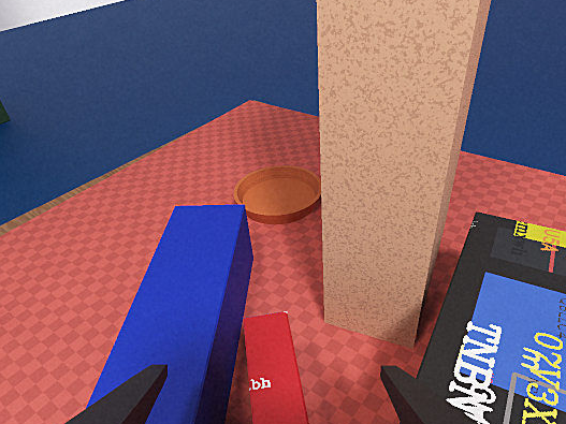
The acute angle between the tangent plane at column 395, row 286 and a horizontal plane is 90°.
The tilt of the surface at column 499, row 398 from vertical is 90°.
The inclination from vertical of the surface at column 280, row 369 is 90°.
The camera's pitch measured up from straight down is 54°.
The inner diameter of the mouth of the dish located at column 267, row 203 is 6.6 cm.
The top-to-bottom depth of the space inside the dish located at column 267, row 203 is 0.9 cm.
